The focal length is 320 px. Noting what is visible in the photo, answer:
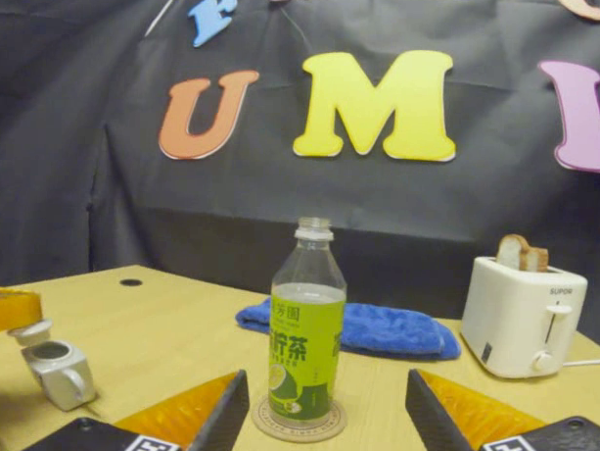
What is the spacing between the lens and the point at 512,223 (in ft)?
1.60

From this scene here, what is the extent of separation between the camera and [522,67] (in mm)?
480

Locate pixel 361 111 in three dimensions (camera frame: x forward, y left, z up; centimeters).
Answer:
(63.8, -12.9, 28.5)

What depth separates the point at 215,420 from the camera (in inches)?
3.63

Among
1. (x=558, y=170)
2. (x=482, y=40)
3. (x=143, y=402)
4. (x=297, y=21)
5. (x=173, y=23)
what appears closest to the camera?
(x=143, y=402)

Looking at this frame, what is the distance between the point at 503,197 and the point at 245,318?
0.53 m

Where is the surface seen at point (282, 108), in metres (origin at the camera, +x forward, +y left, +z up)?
(0.727, 0.048, 0.327)

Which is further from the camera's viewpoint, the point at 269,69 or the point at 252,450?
the point at 269,69

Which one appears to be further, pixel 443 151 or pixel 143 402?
pixel 443 151

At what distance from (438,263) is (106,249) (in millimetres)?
1052

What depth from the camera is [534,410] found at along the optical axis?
0.22 m

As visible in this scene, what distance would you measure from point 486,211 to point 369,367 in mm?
382

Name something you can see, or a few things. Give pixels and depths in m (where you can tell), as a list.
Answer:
- round coaster [299, 425]: 0.227 m
- blue towel [377, 328]: 0.453 m
- small white teapot [60, 370]
- green label [307, 338]: 0.217 m
- white toaster [522, 316]: 0.290 m

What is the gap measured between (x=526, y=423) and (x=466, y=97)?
664 millimetres

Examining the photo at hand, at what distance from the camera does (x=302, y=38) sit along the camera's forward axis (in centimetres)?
73.4

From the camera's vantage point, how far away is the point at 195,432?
8.2 cm

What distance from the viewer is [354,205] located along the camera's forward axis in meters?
0.62

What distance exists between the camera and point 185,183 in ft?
2.73
